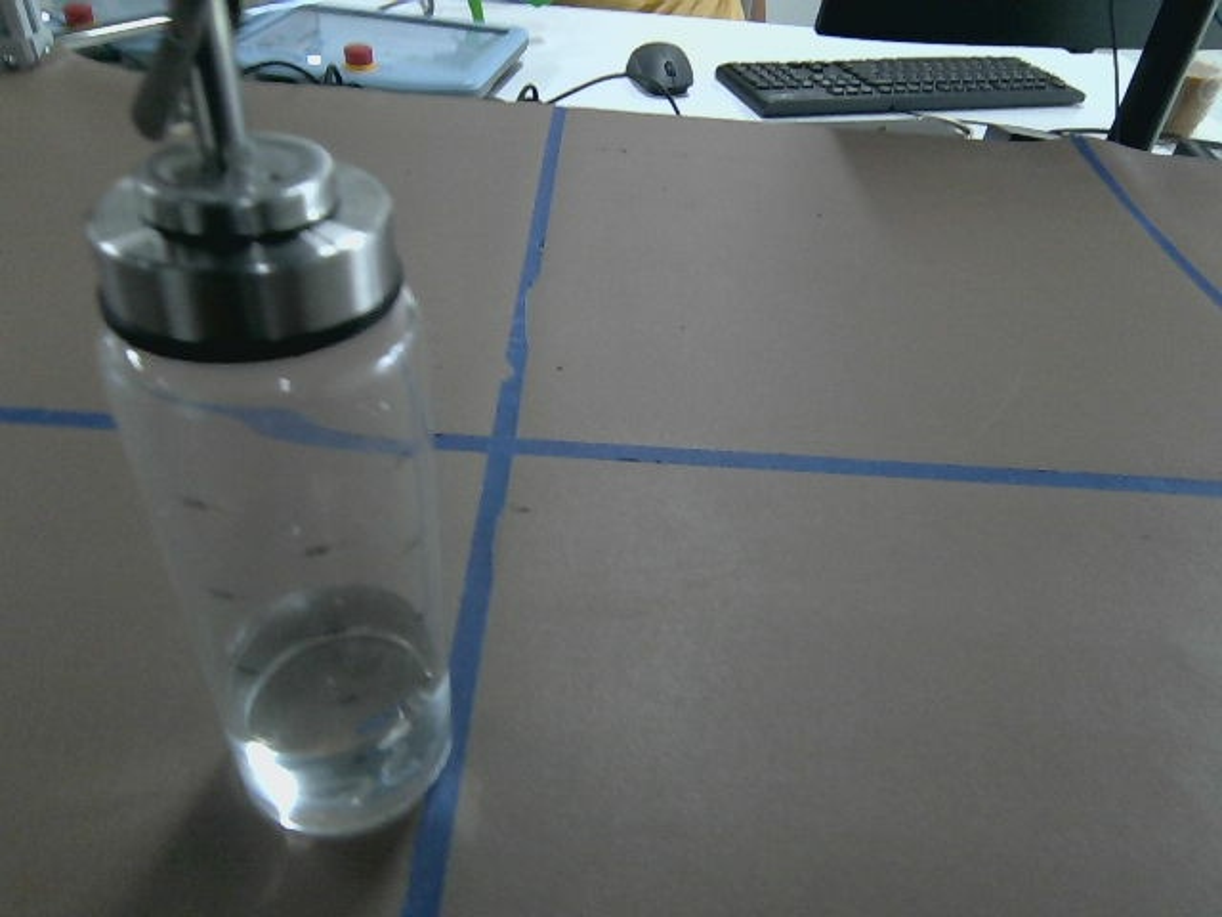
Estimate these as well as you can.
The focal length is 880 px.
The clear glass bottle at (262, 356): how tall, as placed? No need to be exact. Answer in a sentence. In this pose, the height of the clear glass bottle at (262, 356) is 0.17 m.
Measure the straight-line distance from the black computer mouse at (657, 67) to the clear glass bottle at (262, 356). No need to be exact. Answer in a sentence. distance from the black computer mouse at (657, 67) to the clear glass bottle at (262, 356) is roughly 0.96 m
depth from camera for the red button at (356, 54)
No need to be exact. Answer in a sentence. The camera sees the red button at (356, 54) at a depth of 0.88 m.
